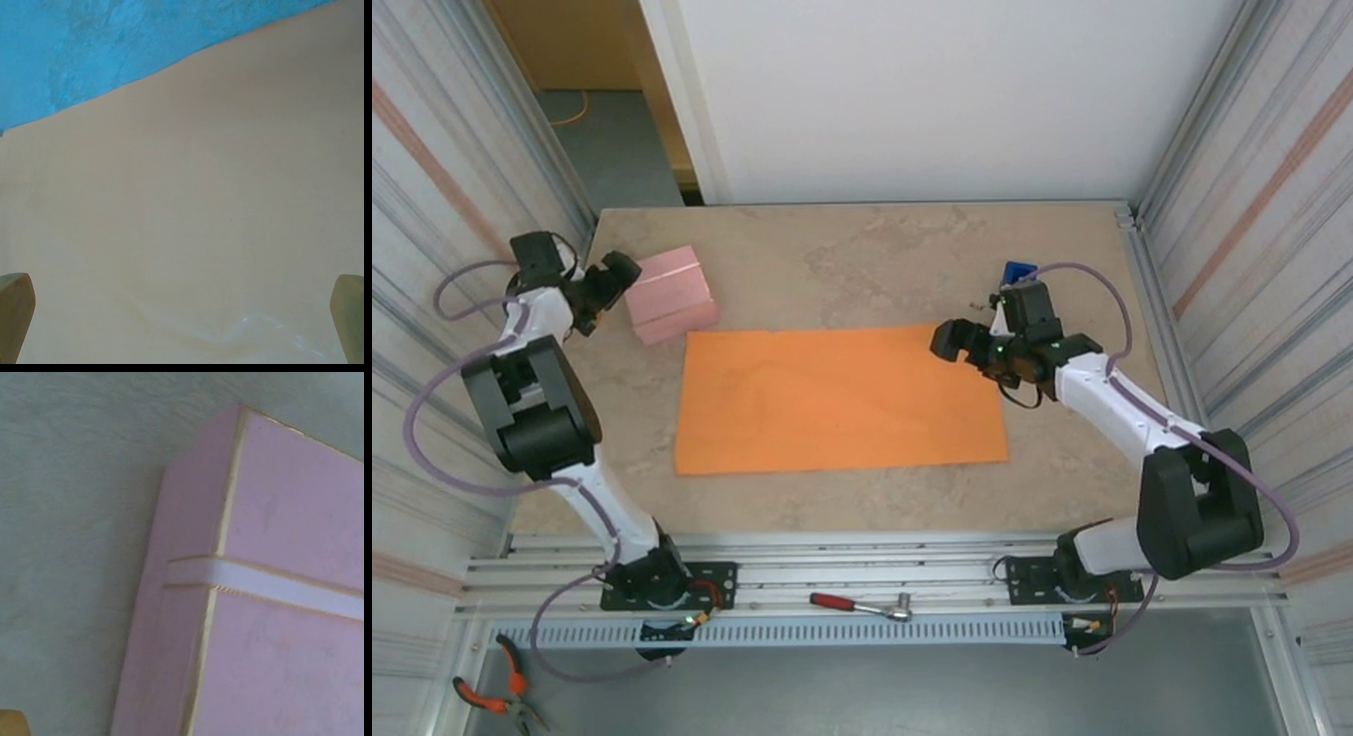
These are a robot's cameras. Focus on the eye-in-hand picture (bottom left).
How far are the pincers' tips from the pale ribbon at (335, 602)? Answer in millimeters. 72
